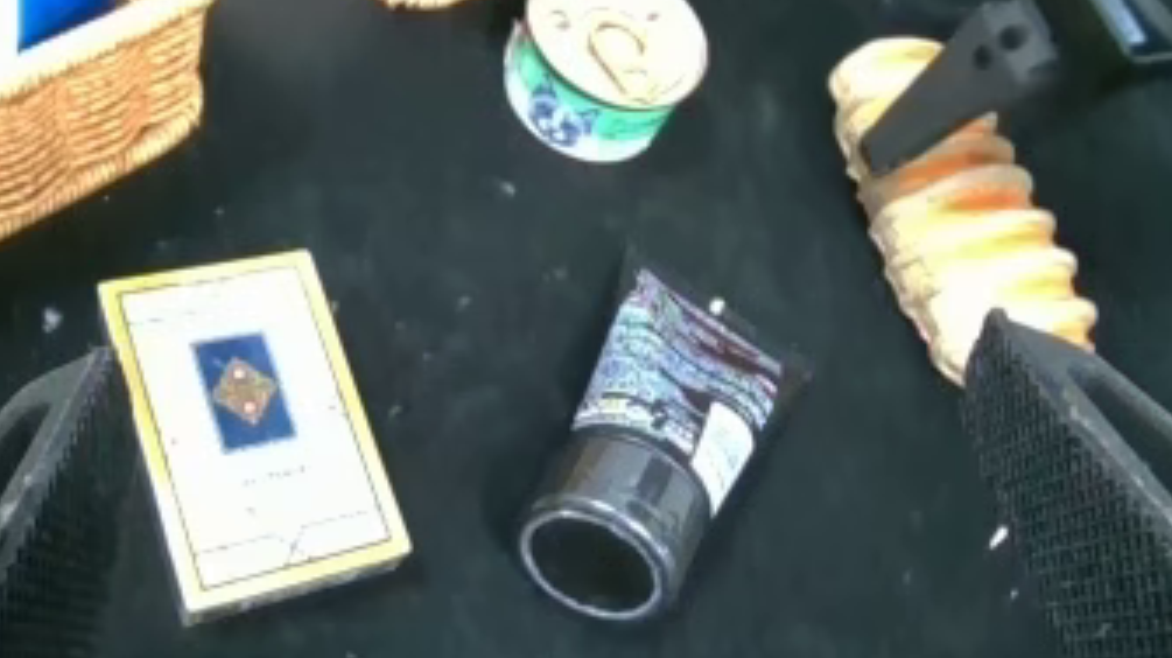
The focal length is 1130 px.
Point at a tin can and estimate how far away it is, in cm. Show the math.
Pixel: (606, 40)
Opposite edges: (524, 8), (673, 107)
Apparent size = sqrt((673 - 524)**2 + (107 - 8)**2) = 179 px
Actual size ~ 5.9 cm
Depth = focal length * actual size / apparent size = 1130 * 5.9 / 179 = 37.2 cm
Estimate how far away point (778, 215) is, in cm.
41.2
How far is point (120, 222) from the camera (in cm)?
33.8
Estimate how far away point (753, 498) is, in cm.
35.9
